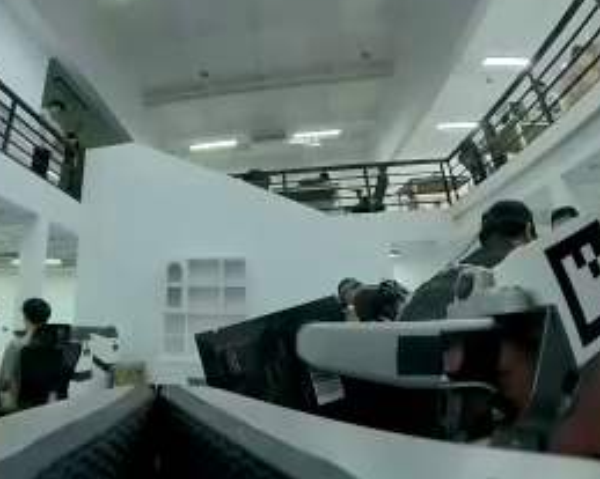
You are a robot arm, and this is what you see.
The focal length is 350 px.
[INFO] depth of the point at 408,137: 8787 mm.
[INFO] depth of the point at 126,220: 4558 mm.
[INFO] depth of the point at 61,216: 4012 mm.
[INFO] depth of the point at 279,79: 7500 mm.
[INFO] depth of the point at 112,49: 5450 mm.
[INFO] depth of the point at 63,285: 6305 mm.
